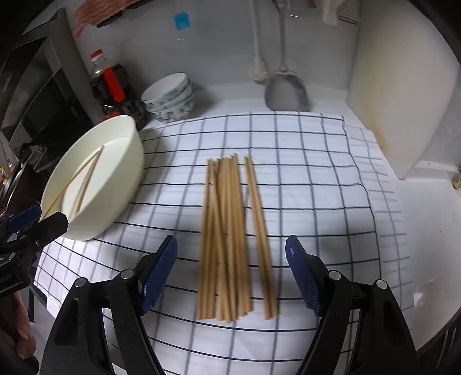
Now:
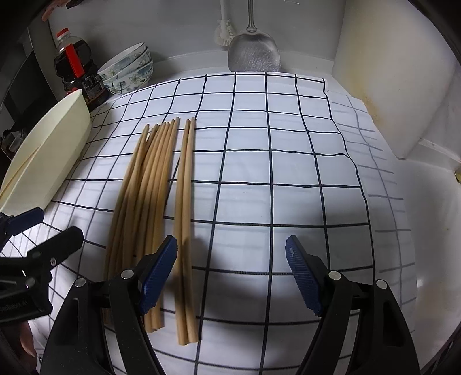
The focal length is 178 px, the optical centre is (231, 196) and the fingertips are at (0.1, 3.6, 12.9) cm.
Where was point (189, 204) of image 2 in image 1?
[264, 224]
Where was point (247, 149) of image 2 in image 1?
[295, 183]
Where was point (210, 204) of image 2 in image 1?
[276, 224]
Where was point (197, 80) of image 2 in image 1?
[244, 118]
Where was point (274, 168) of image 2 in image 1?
[315, 197]
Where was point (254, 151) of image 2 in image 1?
[300, 185]
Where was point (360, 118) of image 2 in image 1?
[371, 149]
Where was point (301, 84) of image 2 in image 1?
[326, 122]
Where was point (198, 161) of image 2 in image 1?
[262, 192]
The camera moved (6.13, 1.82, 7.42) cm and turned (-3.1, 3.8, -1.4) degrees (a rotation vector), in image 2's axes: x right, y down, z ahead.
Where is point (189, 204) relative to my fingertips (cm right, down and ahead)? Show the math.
Match in image 1: (264, 224)
Lens distortion: small
Without the rotation = (264, 224) rotated by (3.1, -3.8, 1.4) degrees = (251, 215)
Disparity in x = 251 − 189 = 62 px
Pixels from centre = 251 − 231 = 20 px
Depth = (focal length × move right − pixels from centre × move ahead) / disparity = (178 × 6.13 − 20 × 7.42) / 62 = (1091.14 − 148.4) / 62 = 942.74 / 62 = 15.2 cm
Right of the camera = (x − centre x) × depth / focal length = (189 − 231) × 15.2 / 178 = -3.6 cm
Down from the camera = (y − centre y) × depth / focal length = (204 − 196) × 15.2 / 178 = 0.7 cm
Offset = (right, down, depth) − fingertips = (-3.6, 0.7, 15.2) − (0.1, 3.6, 12.9) = (-3.7, -2.9, 2.3) cm
Would closing now pinch that exact spot? no
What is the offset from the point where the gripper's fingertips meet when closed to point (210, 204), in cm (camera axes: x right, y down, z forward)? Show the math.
Match in image 1: (276, 224)
Lens distortion: small
Without the rotation = (276, 224) rotated by (3.1, -3.8, 1.4) degrees = (263, 215)
Disparity in x = 263 − 210 = 53 px
Pixels from centre = 263 − 231 = 32 px
Depth = (focal length × move right − pixels from centre × move ahead) / disparity = (178 × 6.13 − 32 × 7.42) / 53 = (1091.14 − 237.44) / 53 = 853.7 / 53 = 16.1 cm
Right of the camera = (x − centre x) × depth / focal length = (210 − 231) × 16.1 / 178 = -1.9 cm
Down from the camera = (y − centre y) × depth / focal length = (204 − 196) × 16.1 / 178 = 0.7 cm
Offset = (right, down, depth) − fingertips = (-1.9, 0.7, 16.1) − (0.1, 3.6, 12.9) = (-2.0, -2.9, 3.2) cm
Would closing now pinch that exact spot? no
